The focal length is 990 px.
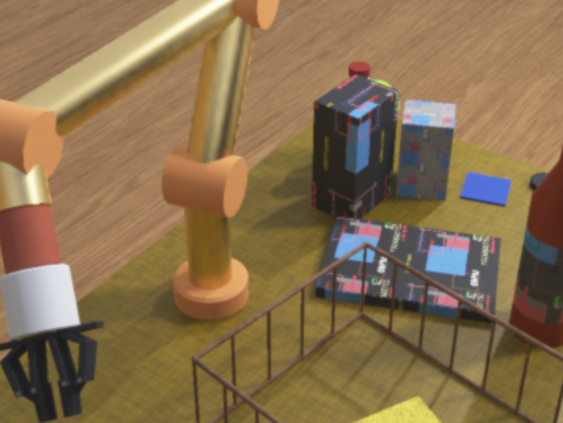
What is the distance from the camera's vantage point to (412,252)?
1283 millimetres

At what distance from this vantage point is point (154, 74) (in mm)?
1030

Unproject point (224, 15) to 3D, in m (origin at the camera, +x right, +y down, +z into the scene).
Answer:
(-0.061, -0.210, 1.066)

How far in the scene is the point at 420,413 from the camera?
1.043 m

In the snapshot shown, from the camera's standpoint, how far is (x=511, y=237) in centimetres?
133.5

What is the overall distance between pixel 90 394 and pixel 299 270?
1.033 feet

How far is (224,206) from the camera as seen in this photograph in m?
1.102

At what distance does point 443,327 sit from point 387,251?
140 mm

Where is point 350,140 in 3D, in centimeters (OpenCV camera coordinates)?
(8.9, -9.2, 128.2)

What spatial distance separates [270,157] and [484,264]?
389 millimetres

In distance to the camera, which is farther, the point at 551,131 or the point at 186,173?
the point at 551,131

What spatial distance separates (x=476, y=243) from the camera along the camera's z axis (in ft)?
4.259

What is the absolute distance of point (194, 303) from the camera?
1.189 metres

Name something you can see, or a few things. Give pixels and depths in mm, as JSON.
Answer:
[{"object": "box", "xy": [425, 149], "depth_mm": 1359}, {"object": "book", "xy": [421, 251], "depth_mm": 1285}, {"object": "bottle", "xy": [558, 239], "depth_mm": 1069}]

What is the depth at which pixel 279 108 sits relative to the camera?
9.342 feet

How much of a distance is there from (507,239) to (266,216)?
0.330 meters
